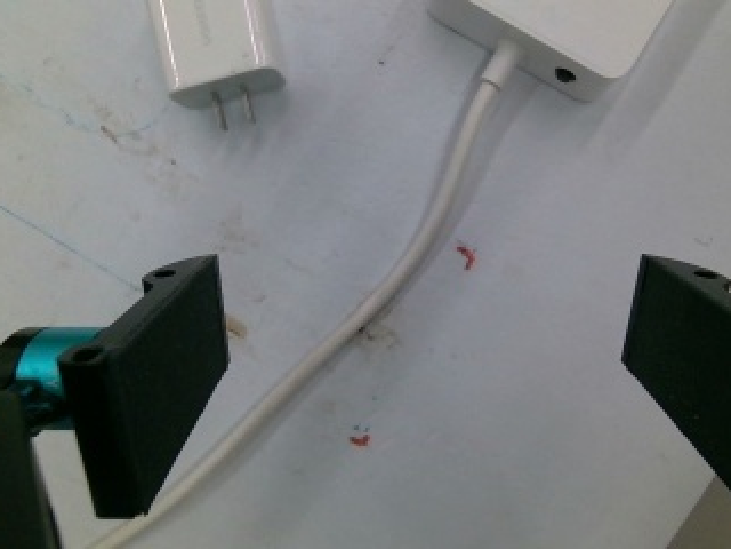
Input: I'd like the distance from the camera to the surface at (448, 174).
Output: 20.9 centimeters
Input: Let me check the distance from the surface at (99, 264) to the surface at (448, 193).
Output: 16.7 centimeters
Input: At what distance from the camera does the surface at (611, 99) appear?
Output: 21.0 centimeters
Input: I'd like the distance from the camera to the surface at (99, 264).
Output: 23.8 centimeters
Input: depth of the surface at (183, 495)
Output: 24.0 centimeters
